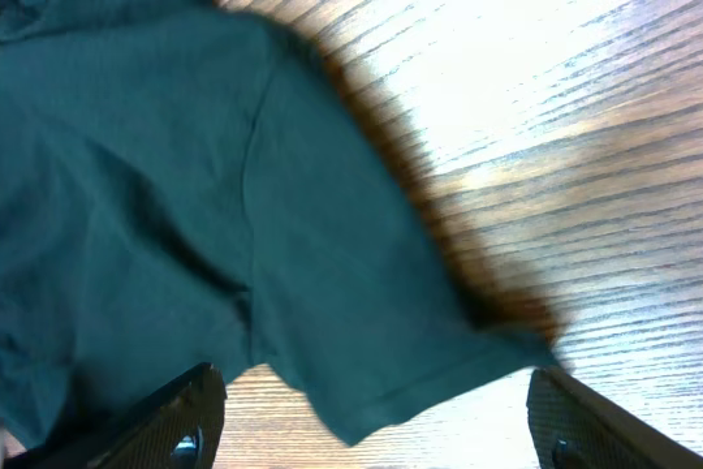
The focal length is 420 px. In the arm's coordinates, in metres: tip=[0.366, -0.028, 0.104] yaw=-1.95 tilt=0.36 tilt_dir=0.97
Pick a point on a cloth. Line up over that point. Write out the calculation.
Cloth: at (192, 227)
Spot straight below the gripper: (460, 229)
Gap right in the image ≈ -0.144 m
Gap up in the image ≈ -0.012 m
Image right, in the arm's axes = (cos(yaw), sin(yaw)) = (cos(-1.95), sin(-1.95)) = (-0.370, -0.929)
Image up, in the arm's axes = (-sin(yaw), cos(yaw)) = (0.929, -0.370)
Move = gap right · image right + gap up · image up = -0.144 · (-0.370, -0.929) + (-0.012) · (0.929, -0.370) = (0.042, 0.138) m
New position = tip + move = (0.366, -0.028) + (0.042, 0.138) = (0.408, 0.110) m
Distance to move = √(0.042² + 0.138²) = 0.144 m
Already lined up (within 0.02 m)? 0.144 ≥ 0.02, so no
